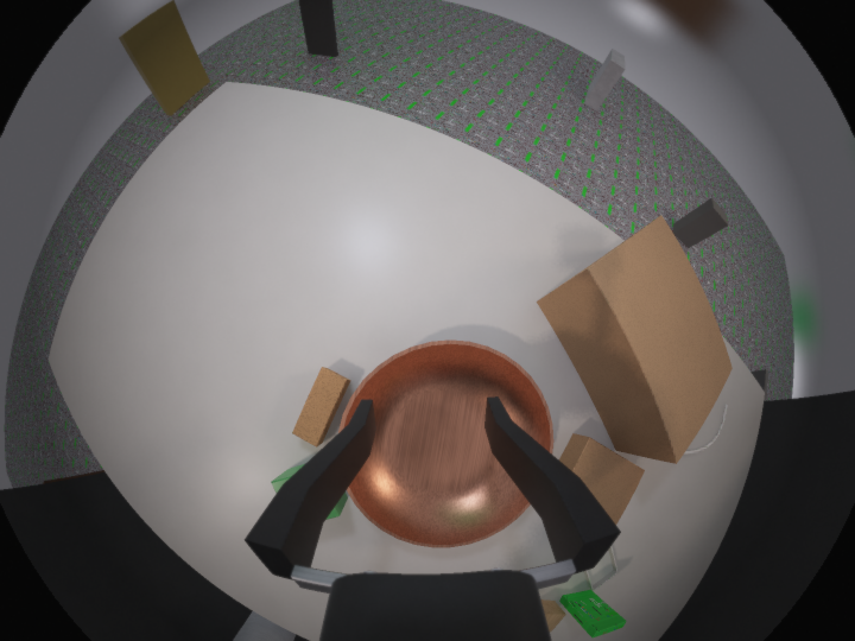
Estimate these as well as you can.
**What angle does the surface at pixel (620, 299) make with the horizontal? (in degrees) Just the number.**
0

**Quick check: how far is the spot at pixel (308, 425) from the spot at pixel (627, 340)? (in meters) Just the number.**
0.253

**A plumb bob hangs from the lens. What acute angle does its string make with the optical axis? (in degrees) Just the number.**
13

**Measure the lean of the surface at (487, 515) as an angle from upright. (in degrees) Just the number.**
38

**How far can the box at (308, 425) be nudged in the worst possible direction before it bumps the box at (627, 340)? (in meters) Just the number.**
0.187

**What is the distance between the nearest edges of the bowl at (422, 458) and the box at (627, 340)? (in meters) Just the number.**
0.061

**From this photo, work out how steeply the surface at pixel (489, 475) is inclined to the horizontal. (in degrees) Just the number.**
29

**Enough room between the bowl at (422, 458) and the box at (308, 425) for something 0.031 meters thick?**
no

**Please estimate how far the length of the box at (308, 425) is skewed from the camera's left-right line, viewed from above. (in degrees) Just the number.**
66

